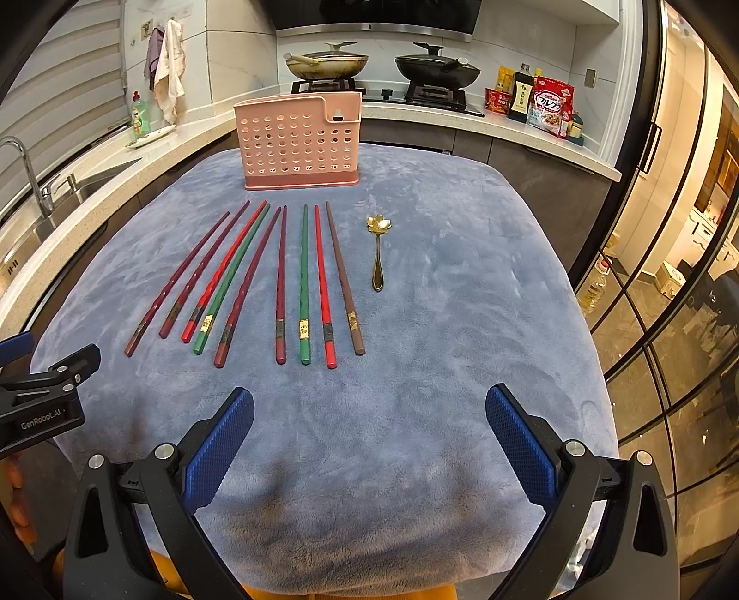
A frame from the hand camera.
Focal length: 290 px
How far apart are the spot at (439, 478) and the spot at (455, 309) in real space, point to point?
Looks like 15.1 cm.
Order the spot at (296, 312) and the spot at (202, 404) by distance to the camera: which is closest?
The closer one is the spot at (202, 404).
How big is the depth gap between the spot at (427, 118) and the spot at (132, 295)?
by 45.1 cm
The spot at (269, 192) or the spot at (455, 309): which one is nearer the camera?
The spot at (455, 309), I think.
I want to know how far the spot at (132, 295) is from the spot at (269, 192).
About 25.2 cm apart.
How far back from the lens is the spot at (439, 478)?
I'd say 16.1 cm.
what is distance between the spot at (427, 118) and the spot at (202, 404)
~87.0 cm
